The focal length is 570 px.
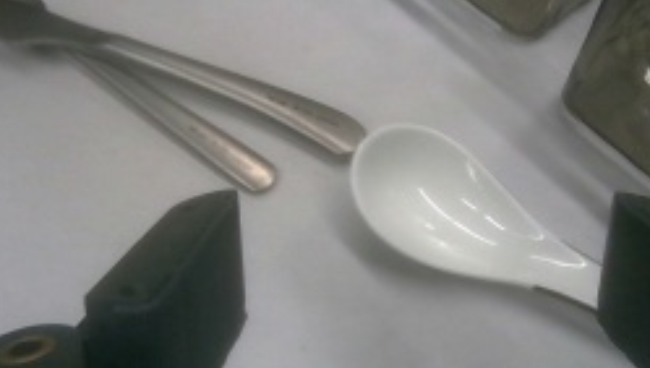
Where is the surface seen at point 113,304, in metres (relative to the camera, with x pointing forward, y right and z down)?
(0.068, -0.024, 0.014)

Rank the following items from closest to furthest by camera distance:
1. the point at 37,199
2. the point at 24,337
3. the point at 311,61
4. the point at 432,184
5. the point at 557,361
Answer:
1. the point at 24,337
2. the point at 557,361
3. the point at 432,184
4. the point at 37,199
5. the point at 311,61

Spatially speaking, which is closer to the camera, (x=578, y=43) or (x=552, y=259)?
(x=552, y=259)

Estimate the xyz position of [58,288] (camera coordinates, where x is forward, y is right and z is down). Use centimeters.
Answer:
(18.9, -8.5, 3.4)

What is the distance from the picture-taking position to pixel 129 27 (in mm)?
245

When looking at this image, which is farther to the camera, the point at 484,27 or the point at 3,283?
the point at 484,27

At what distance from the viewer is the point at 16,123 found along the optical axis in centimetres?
22.4

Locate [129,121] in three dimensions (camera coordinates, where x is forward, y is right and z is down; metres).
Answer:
(0.220, -0.073, -0.024)

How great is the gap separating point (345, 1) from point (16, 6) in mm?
133

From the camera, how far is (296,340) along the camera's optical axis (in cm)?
17.4

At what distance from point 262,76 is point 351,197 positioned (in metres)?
0.065

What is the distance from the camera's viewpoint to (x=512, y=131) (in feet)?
0.673

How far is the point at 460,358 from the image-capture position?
167mm

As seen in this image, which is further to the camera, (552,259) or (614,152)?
(614,152)

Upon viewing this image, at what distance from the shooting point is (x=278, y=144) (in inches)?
8.26

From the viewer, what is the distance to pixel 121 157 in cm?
21.2

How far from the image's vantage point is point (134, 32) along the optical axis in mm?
243

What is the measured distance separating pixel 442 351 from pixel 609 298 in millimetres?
84

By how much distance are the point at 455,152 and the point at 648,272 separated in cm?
10.8

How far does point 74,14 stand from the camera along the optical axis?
0.251m

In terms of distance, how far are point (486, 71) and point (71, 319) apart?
0.171 metres

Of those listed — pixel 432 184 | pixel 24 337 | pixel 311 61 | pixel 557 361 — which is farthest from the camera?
pixel 311 61

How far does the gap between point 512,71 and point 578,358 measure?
11.1 cm
